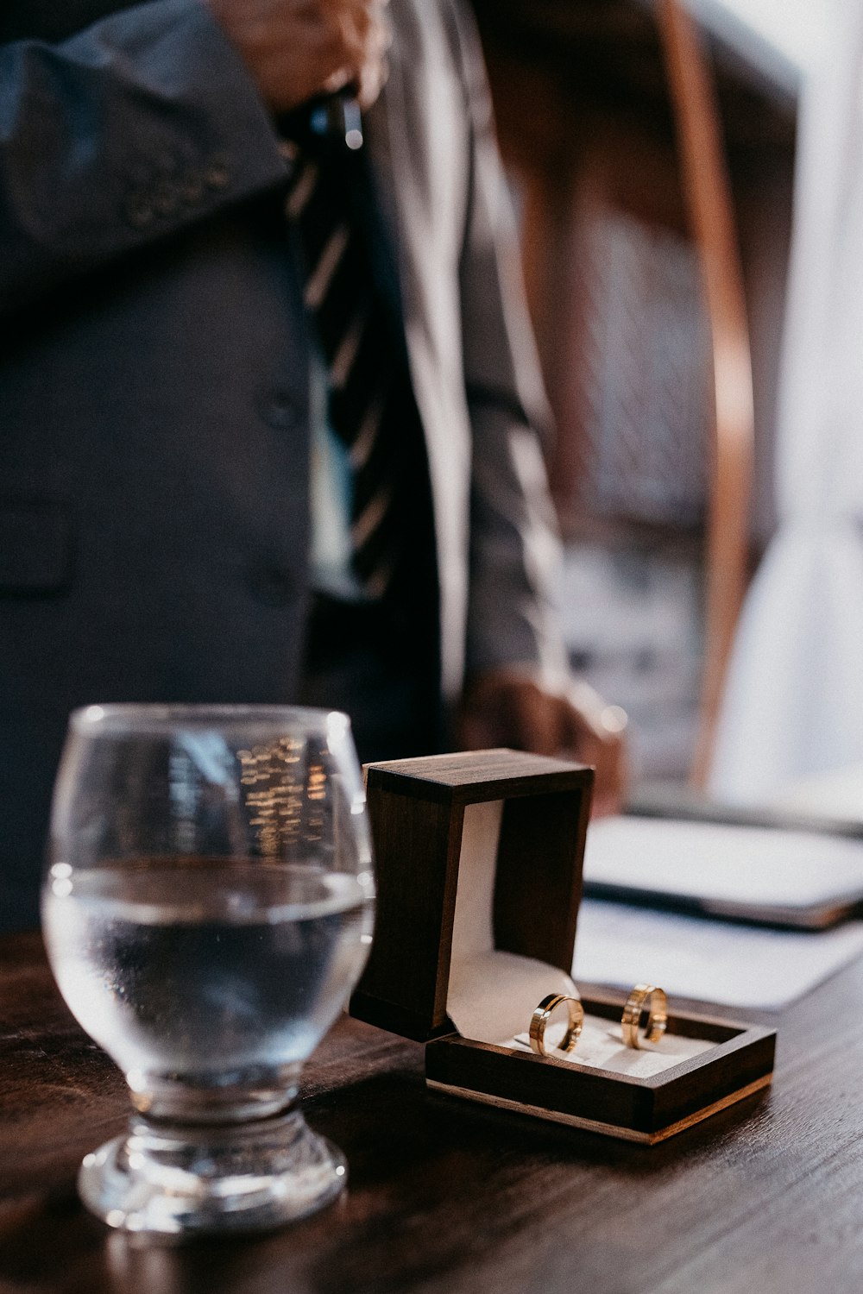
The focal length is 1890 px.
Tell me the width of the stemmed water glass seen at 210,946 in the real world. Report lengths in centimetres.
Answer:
~7.5 centimetres
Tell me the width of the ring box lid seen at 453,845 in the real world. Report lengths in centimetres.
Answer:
~6.5 centimetres
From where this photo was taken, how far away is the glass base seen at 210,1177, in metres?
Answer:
~0.448 metres
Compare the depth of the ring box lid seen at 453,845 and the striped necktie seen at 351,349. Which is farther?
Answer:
The striped necktie
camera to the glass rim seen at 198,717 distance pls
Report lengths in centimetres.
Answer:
~44.1 centimetres
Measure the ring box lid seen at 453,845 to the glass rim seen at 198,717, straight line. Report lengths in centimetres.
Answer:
~11.5 centimetres
